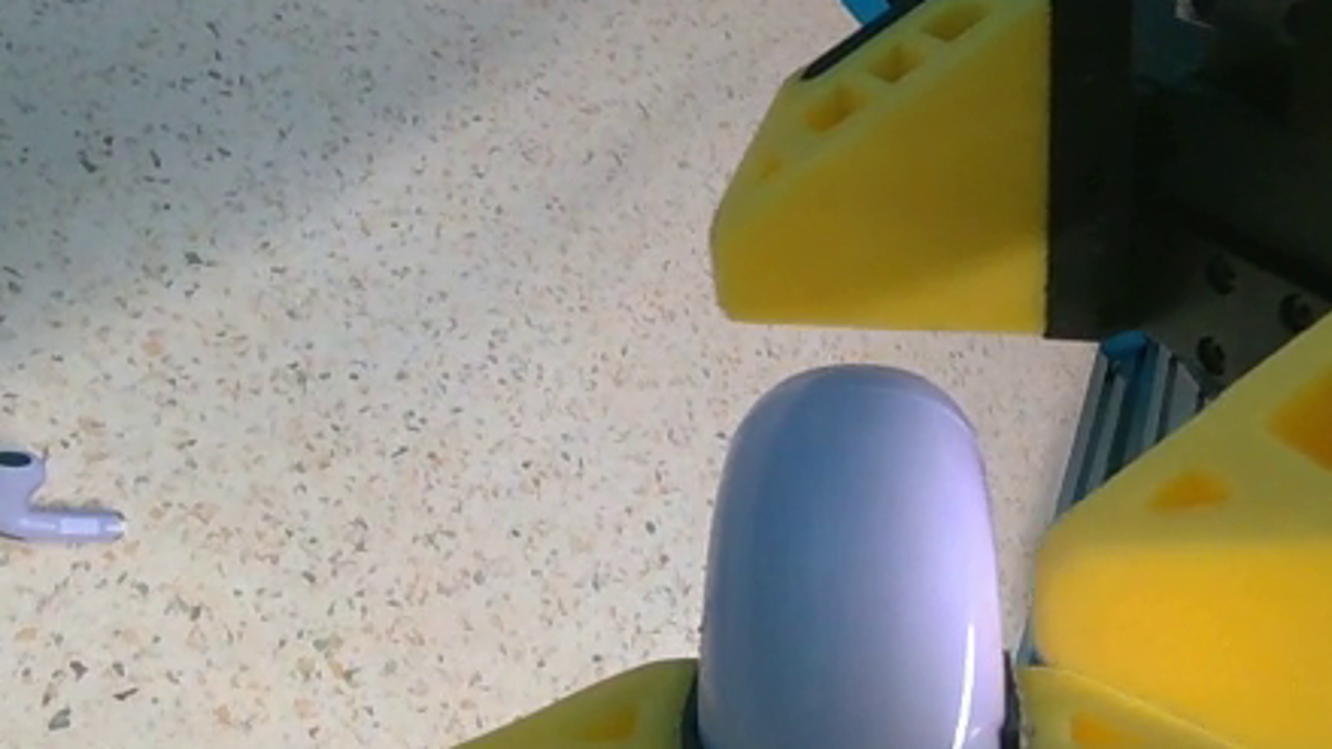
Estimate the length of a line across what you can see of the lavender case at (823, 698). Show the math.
Actual size ~ 1.9 cm
Endpoints: (696, 698), (1008, 698)
Size in pixels = 1008 - 696 = 312 px
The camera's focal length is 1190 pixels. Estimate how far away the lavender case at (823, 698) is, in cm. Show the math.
Distance = focal length * actual size / size in pixels = 1190 * 1.9 / 312 = 7.2 cm
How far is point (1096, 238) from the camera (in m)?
0.192
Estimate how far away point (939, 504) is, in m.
0.076
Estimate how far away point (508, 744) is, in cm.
7.5
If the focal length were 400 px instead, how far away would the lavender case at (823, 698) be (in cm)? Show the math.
Distance = focal length * actual size / size in pixels = 400 * 1.9 / 312 = 2.4 cm
